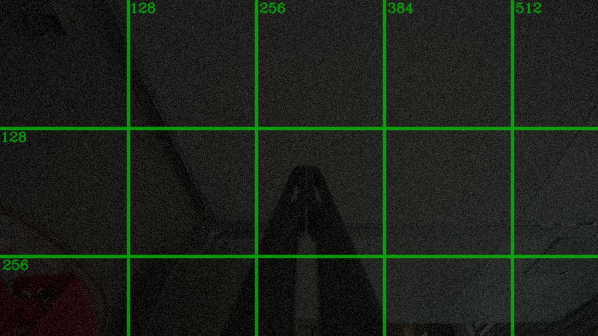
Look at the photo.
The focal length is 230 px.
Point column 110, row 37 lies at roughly 53.1 cm from the camera.
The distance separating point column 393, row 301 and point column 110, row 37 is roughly 158.4 cm.
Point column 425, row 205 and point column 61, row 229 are 94.6 cm apart.
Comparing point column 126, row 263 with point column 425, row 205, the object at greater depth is point column 425, row 205.
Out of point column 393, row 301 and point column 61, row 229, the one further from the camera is point column 393, row 301.
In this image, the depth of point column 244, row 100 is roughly 57.8 cm.
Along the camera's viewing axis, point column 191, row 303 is 53.0 cm out.
